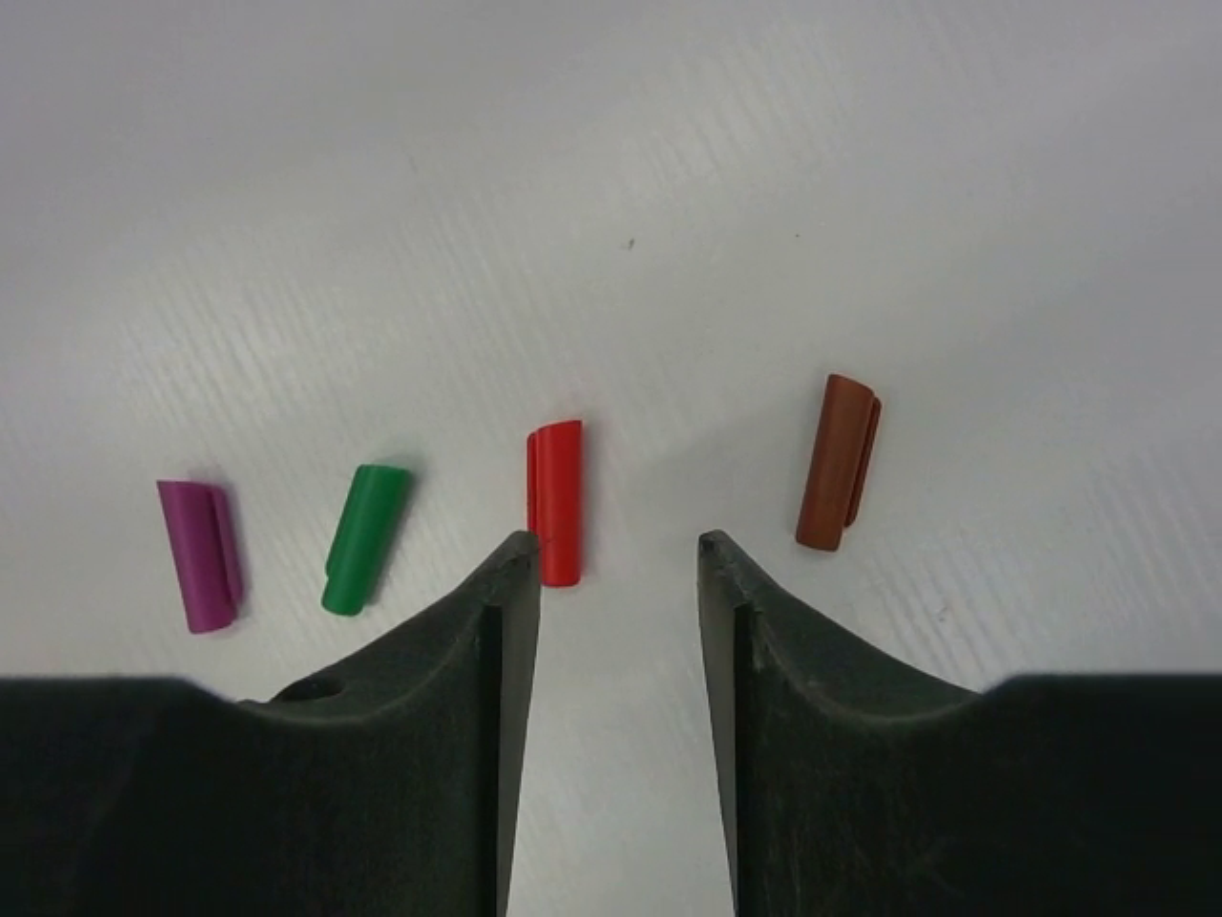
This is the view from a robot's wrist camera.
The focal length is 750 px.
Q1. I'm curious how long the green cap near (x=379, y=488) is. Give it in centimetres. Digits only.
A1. 4.1

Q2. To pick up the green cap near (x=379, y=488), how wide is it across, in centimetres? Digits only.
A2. 1.4

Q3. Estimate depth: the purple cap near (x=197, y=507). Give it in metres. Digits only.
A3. 0.196

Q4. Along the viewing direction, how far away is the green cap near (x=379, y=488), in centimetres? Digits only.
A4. 19.0

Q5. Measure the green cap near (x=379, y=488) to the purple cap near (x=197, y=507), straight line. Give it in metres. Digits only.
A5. 0.051

